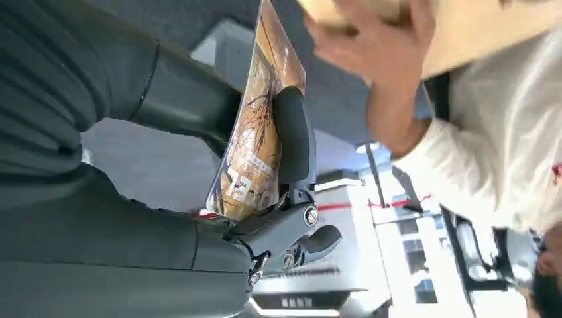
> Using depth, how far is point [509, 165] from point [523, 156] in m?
Measured in 3D, the distance from point [509, 165] to point [523, 156] is 0.030 metres.
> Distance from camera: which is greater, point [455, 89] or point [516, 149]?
In terms of distance to the camera, between point [455, 89] and point [516, 149] the larger belongs to point [455, 89].
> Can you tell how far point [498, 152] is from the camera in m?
From the lens, point [498, 152] is about 0.571 metres away.
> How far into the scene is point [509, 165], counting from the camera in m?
Point [509, 165] sits 0.566 metres from the camera.
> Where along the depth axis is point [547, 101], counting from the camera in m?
The photo places point [547, 101] at a depth of 0.542 metres.
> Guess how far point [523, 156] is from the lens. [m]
Point [523, 156] has a depth from the camera of 0.560 metres.
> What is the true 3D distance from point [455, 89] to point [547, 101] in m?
Going straight from point [455, 89] to point [547, 101] covers 0.166 metres.
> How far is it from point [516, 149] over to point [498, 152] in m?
The segment joining point [516, 149] and point [498, 152] has a length of 0.032 metres.
